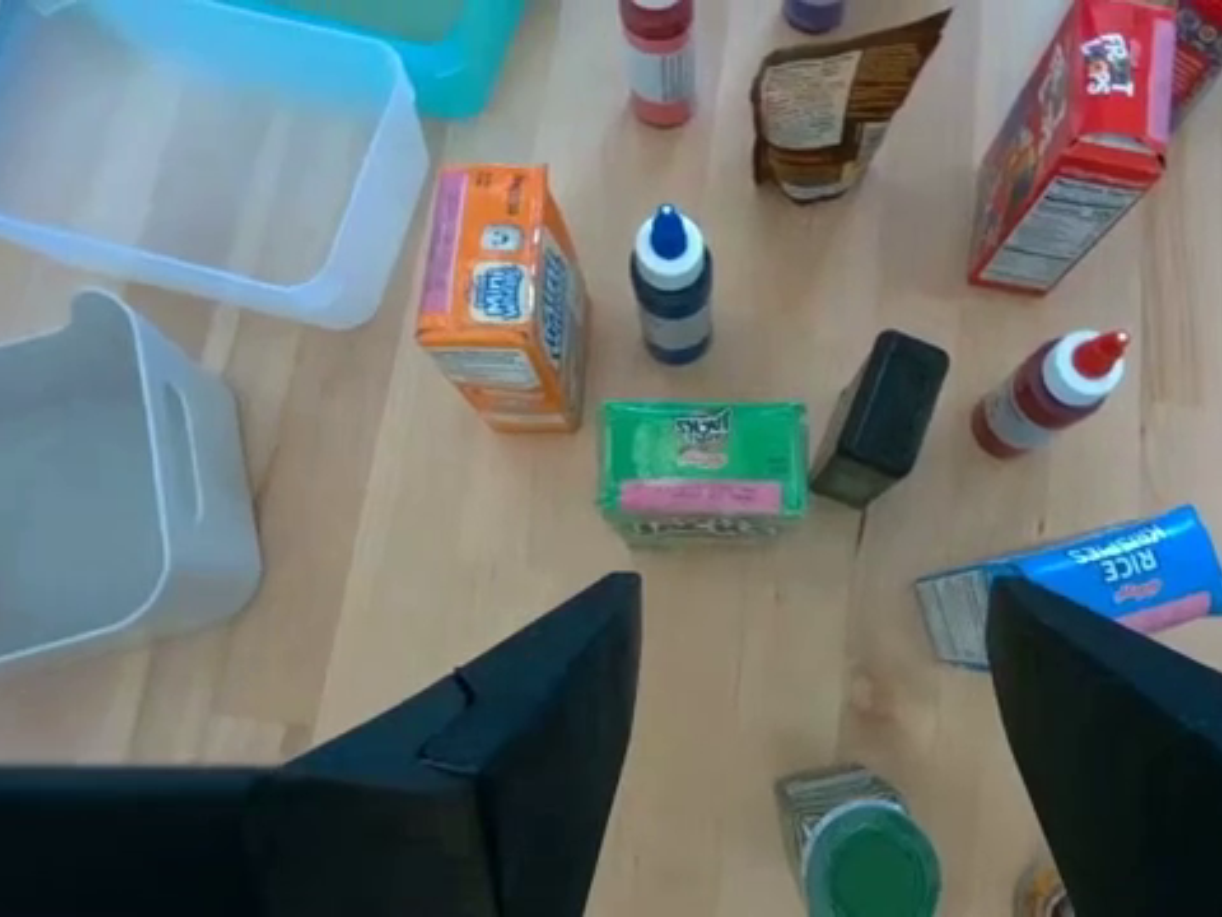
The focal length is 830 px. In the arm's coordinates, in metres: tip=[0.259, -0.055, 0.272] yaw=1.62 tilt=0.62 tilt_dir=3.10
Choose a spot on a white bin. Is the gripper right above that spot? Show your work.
White bin: pixel (80, 475)
Going straight down, the gripper lands at: (722, 668)
Gap right in the picture ≈ -0.305 m
Gap up in the picture ≈ 0.087 m
Picture right, in the arm's axes = (cos(yaw), sin(yaw)) = (cos(1.62), sin(1.62)) = (-0.049, 0.999)
Picture up, in the arm's axes = (-sin(yaw), cos(yaw)) = (-0.999, -0.049)
Move = gap right × picture right + gap up × picture up = -0.305 × (-0.049, 0.999) + 0.087 × (-0.999, -0.049) = (-0.072, -0.309) m
Target = tip + move = (0.259, -0.055) + (-0.072, -0.309) = (0.187, -0.364) m
Distance to move = √((-0.072)² + (-0.309)²) = 0.317 m
Lined up (within 0.02 m)? 0.317 ≥ 0.02, so no
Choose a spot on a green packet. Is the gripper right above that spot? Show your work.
Green packet: pixel (703, 462)
Going straight down, the gripper lands at: (722, 668)
Gap right in the picture ≈ -0.012 m
Gap up in the picture ≈ 0.063 m
Picture right, in the arm's axes = (cos(yaw), sin(yaw)) = (cos(1.62), sin(1.62)) = (-0.049, 0.999)
Picture up, in the arm's axes = (-sin(yaw), cos(yaw)) = (-0.999, -0.049)
Move = gap right × picture right + gap up × picture up = -0.012 × (-0.049, 0.999) + 0.063 × (-0.999, -0.049) = (-0.062, -0.015) m
Target = tip + move = (0.259, -0.055) + (-0.062, -0.015) = (0.197, -0.070) m
Distance to move = √((-0.062)² + (-0.015)²) = 0.064 m
Lined up (within 0.02 m)? 0.064 ≥ 0.02, so no
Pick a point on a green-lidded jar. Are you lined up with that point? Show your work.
Green-lidded jar: pixel (861, 852)
Going straight down, the gripper lands at: (722, 668)
Gap right in the picture ≈ 0.041 m
Gap up in the picture ≈ -0.061 m
Picture right, in the arm's axes = (cos(yaw), sin(yaw)) = (cos(1.62), sin(1.62)) = (-0.049, 0.999)
Picture up, in the arm's axes = (-sin(yaw), cos(yaw)) = (-0.999, -0.049)
Move = gap right × picture right + gap up × picture up = 0.041 × (-0.049, 0.999) + (-0.061) × (-0.999, -0.049) = (0.059, 0.044) m
Target = tip + move = (0.259, -0.055) + (0.059, 0.044) = (0.318, -0.011) m
Distance to move = √(0.059² + 0.044²) = 0.074 m
Lined up (within 0.02 m)? 0.074 ≥ 0.02, so no
